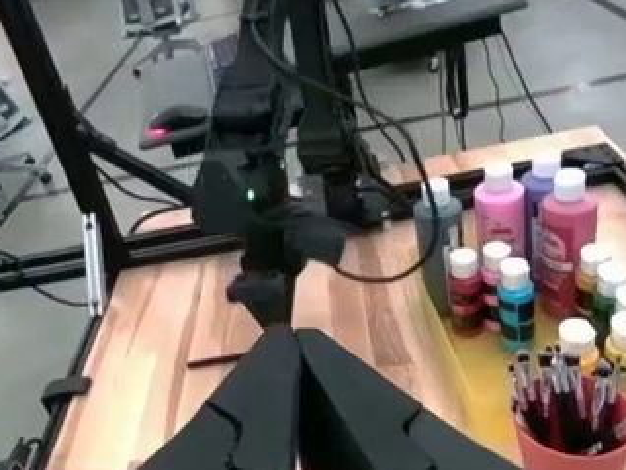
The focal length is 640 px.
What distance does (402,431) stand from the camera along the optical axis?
0.229ft

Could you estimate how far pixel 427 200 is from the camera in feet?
2.244

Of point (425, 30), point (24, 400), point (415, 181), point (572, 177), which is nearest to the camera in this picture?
point (572, 177)

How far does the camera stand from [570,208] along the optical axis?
0.647 m

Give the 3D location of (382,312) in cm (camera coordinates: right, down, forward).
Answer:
(8.0, 9.2, 77.7)

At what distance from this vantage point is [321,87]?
0.829m

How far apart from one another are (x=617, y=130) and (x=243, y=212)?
8.605 feet

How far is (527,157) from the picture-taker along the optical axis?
3.325 ft

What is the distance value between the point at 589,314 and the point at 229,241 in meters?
0.497

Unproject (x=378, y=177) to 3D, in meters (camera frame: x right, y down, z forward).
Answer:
(0.093, -0.085, 0.959)

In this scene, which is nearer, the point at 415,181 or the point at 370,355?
the point at 370,355

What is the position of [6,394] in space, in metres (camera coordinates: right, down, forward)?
(-1.040, 0.542, 2.049)

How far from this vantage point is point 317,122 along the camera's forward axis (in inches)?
33.96

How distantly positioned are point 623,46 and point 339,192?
3251mm

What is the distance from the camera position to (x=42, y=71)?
79.8 cm

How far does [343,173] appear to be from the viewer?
3.020 feet

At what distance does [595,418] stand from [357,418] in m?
0.485

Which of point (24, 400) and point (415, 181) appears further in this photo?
point (24, 400)

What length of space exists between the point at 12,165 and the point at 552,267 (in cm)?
325.2

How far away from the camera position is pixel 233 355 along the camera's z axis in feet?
2.475

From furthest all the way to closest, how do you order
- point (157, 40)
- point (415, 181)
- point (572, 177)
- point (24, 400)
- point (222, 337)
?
point (157, 40)
point (24, 400)
point (415, 181)
point (222, 337)
point (572, 177)

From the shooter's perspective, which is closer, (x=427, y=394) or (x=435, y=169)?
(x=427, y=394)

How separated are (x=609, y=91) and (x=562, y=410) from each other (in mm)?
3040
